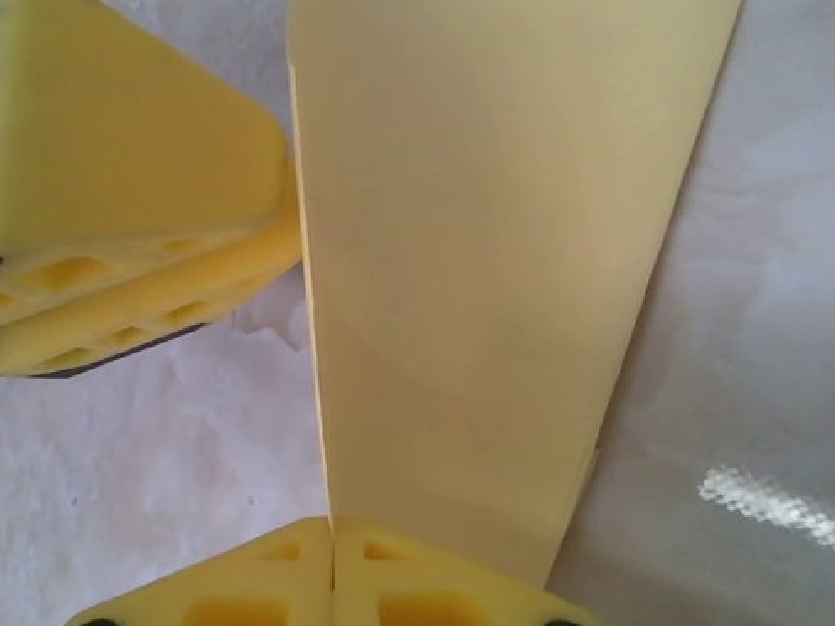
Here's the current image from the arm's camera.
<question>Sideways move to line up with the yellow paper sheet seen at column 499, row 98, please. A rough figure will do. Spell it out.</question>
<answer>three centimetres to the right</answer>
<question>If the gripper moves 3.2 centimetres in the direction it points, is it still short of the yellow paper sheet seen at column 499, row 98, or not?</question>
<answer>yes</answer>
